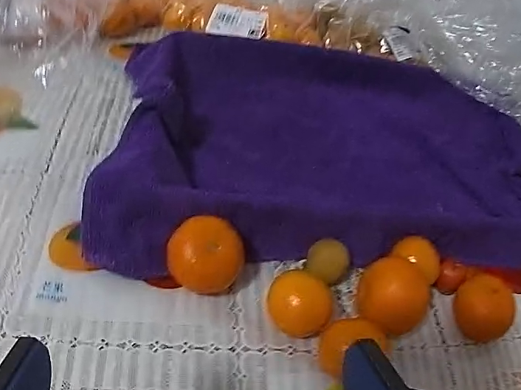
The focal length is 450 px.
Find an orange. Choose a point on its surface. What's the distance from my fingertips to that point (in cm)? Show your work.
Where the fingertips would meet: at (195, 343), depth: about 13.1 cm
Orange: at (205, 249), depth: about 22.8 cm
Forward = object depth - fingertip depth = 22.8 - 13.1 = 9.7 cm
Right of the fingertips: about 0.5 cm
Down from the fingertips: about -2.3 cm
Distance = sqrt(forward^2 + right^2 + down^2) = sqrt(9.7^2 + 0.5^2 + (-2.3)^2) = 10.0 cm
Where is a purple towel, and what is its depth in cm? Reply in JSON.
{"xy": [296, 143], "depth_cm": 33.3}
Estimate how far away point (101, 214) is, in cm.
24.8
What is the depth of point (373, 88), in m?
0.391
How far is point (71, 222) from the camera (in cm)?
26.7
